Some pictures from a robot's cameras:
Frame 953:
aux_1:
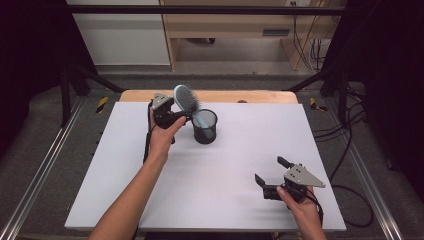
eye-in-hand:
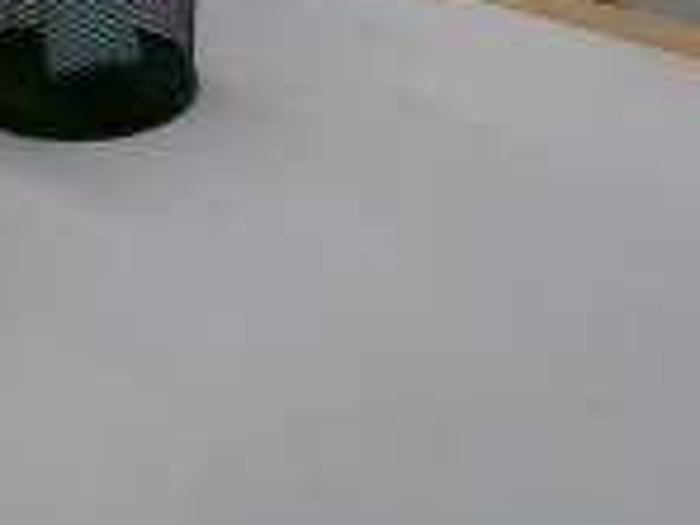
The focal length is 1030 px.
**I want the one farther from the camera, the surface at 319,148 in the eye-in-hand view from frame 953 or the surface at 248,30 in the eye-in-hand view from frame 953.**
The surface at 248,30 in the eye-in-hand view from frame 953.

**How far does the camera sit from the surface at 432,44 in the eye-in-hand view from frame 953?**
0.408 m.

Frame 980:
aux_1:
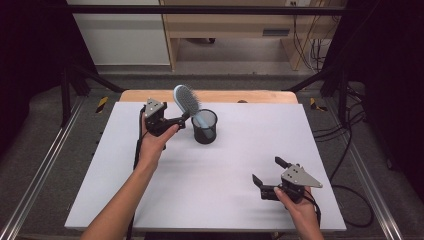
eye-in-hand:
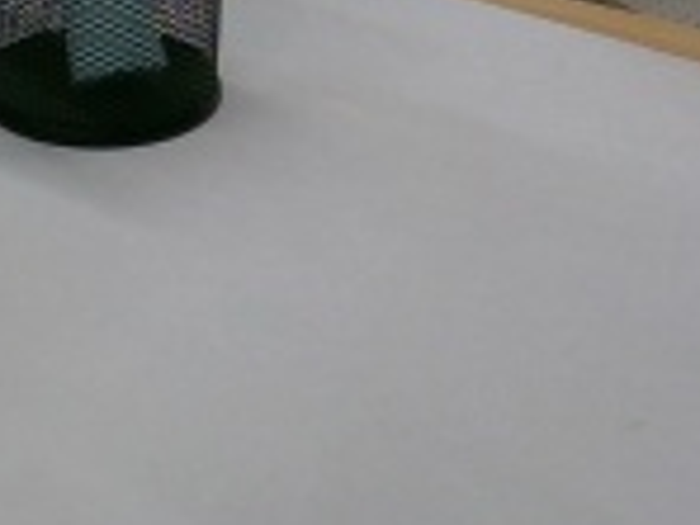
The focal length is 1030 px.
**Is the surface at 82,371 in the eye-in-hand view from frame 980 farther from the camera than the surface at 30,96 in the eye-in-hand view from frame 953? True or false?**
False.

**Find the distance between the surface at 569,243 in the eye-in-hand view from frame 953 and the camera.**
0.299 m.

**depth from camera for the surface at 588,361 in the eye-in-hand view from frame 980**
0.257 m.

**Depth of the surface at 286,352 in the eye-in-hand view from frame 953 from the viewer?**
0.244 m.

